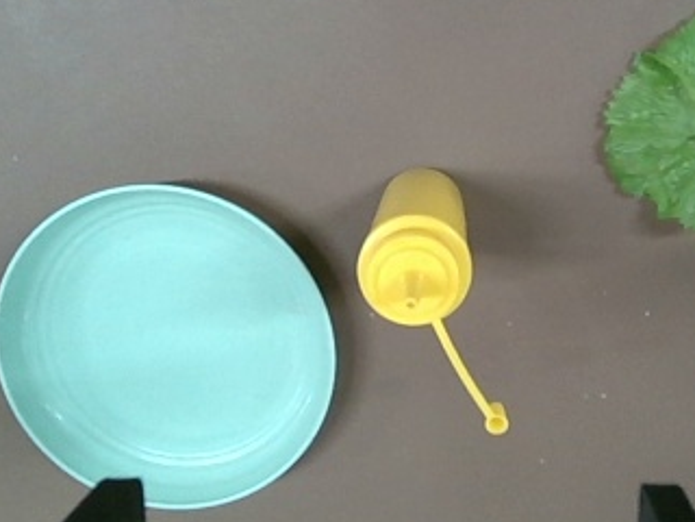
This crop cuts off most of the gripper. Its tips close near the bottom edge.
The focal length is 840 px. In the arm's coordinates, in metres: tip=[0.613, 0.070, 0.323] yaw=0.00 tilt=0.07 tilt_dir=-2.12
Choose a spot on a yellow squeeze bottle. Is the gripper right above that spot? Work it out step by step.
Yellow squeeze bottle: pixel (413, 259)
Going straight down, the gripper lands at: (439, 269)
Error right in the picture: about -0.010 m
Error up in the picture: about 0.004 m
Picture right, in the arm's axes = (cos(yaw), sin(yaw)) = (cos(0.00), sin(0.00)) = (1.000, 0.000)
Picture up, in the arm's axes = (-sin(yaw), cos(yaw)) = (0.000, 1.000)
Move = error right * picture right + error up * picture up = -0.010 * (1.000, 0.000) + 0.004 * (0.000, 1.000) = (-0.010, 0.004) m
Goal = tip + move = (0.613, 0.070) + (-0.010, 0.004) = (0.603, 0.074) m
Distance to move = sqrt((-0.010)^2 + 0.004^2) = 0.011 m
Lined up (within 0.02 m)? 0.011 < 0.02, so yes
